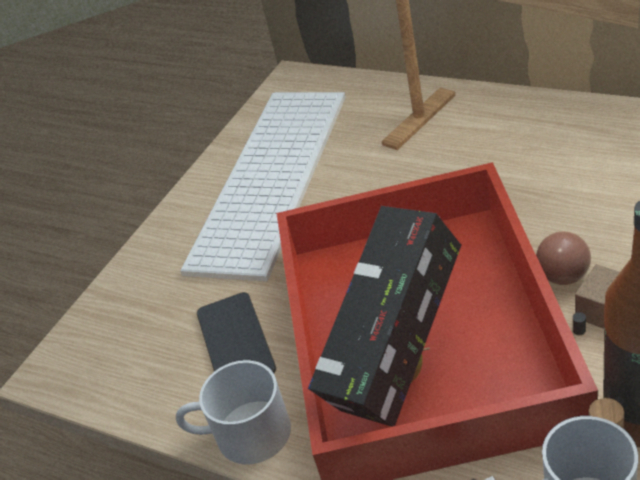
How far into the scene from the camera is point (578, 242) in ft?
3.704

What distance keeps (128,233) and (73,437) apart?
71.3cm

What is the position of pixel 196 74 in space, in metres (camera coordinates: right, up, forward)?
(-0.437, 0.586, 3.294)

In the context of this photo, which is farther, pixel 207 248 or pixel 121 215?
pixel 121 215

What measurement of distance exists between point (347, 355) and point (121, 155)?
217.5cm

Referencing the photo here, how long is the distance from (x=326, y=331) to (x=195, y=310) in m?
0.194

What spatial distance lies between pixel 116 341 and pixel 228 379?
0.765 feet

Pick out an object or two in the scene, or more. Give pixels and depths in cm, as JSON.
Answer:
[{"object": "cap", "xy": [579, 323], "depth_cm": 108.7}, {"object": "keyboard", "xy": [264, 187], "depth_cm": 140.4}]

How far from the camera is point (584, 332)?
3.610 ft

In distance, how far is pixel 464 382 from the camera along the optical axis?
1.080m

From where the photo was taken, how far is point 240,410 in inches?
43.74

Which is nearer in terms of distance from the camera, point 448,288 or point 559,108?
point 448,288

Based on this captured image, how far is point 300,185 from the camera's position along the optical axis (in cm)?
139.3

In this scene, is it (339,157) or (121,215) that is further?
(121,215)

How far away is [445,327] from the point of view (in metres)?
1.147

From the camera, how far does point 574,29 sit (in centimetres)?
138.7

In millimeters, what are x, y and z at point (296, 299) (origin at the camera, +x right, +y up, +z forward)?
(-29, -72, 1130)

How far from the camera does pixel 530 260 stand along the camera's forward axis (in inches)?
43.43
